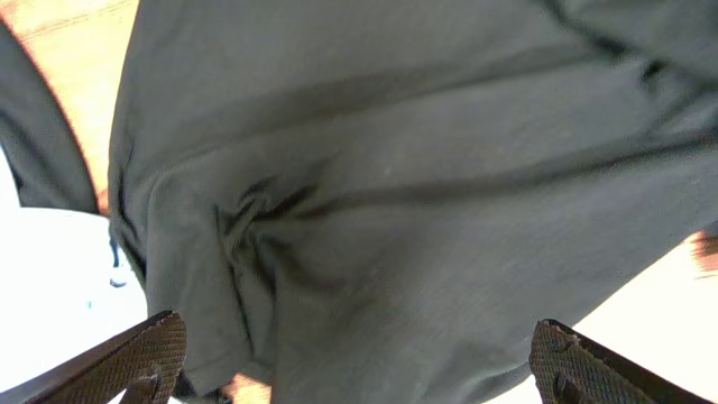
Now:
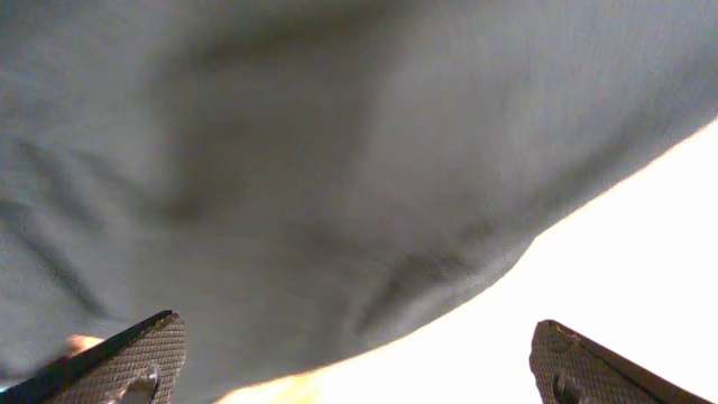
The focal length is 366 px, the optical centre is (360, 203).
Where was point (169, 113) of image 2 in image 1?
[374, 228]
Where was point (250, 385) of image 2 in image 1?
out of view
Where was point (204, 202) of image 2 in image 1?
[372, 288]
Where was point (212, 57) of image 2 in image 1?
[414, 202]
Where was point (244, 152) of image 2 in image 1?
[411, 260]
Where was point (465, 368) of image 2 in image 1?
out of view
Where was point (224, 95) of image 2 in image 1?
[412, 224]
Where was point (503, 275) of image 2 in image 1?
hidden
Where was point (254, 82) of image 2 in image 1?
[433, 220]
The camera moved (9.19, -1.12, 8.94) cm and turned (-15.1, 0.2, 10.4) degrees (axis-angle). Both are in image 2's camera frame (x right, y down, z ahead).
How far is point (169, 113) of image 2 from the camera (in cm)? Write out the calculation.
Match in image 1: (374, 228)
Lens distortion: small
With the camera's turn undone = (374, 228) rotated by (15.1, -0.2, -10.4) degrees = (368, 128)
Disparity in x = 368 - 169 = 199 px
Pixels from centre = 368 - 360 = 8 px
Depth = (focal length * move right - pixels from centre * move ahead) / disparity = (366 * 9.19 - 8 * 8.94) / 199 = (3363.54 - 71.52) / 199 = 3292.02 / 199 = 16.5 cm
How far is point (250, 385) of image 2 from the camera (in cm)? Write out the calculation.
Match in image 1: out of view, so can't triangulate
Depth by eye: about 25.7 cm
